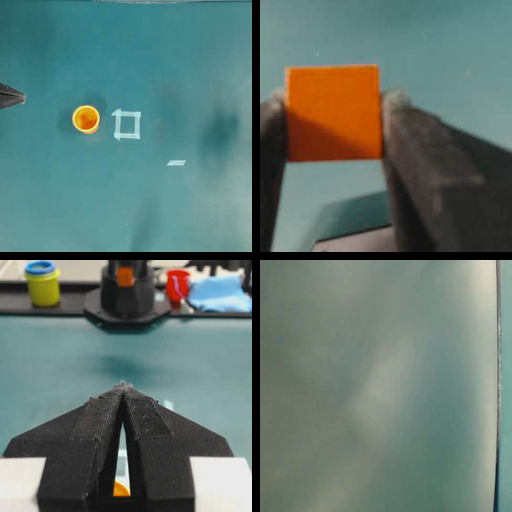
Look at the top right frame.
### How wide is the block at <334, 113>, so I know how far to open the claw?
2.3 cm

